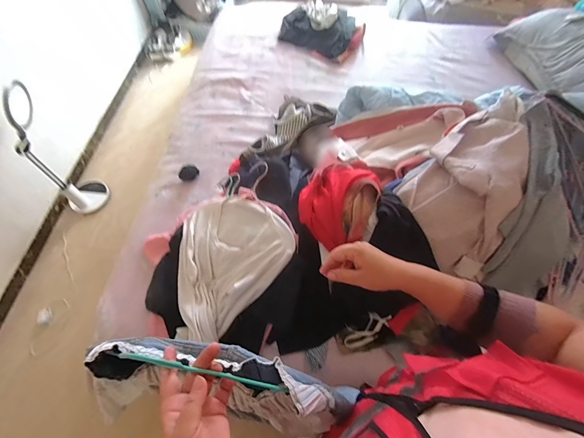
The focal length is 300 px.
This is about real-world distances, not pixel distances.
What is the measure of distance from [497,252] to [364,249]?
1.629 feet

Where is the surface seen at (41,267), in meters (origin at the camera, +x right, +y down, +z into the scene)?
(-1.171, 0.227, 1.419)

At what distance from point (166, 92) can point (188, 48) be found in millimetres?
478

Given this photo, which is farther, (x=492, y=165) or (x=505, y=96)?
(x=505, y=96)

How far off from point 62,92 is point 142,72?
672 mm

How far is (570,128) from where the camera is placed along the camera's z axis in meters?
0.85

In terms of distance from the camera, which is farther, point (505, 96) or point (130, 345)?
point (505, 96)

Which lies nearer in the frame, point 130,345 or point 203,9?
point 130,345

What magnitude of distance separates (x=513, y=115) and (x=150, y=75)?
2077 millimetres

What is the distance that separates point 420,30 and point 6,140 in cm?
201.9

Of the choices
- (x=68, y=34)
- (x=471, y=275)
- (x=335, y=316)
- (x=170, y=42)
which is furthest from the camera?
(x=170, y=42)

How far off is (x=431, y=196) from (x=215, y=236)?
62.1cm

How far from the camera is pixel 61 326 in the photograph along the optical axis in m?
1.34

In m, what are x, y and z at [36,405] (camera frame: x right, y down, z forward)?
(-1.092, 0.799, 1.295)

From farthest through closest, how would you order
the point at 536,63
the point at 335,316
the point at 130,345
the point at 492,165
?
1. the point at 536,63
2. the point at 335,316
3. the point at 492,165
4. the point at 130,345

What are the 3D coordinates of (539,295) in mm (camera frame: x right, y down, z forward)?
(689, 212, 843)

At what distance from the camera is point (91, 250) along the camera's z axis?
1501mm

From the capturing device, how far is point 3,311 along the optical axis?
4.307 feet

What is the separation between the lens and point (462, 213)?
2.484 ft

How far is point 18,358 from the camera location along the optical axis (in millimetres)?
1230

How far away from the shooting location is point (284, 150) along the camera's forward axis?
1110 mm

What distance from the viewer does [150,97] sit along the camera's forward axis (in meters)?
1.88

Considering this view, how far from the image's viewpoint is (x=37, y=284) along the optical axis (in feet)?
4.51
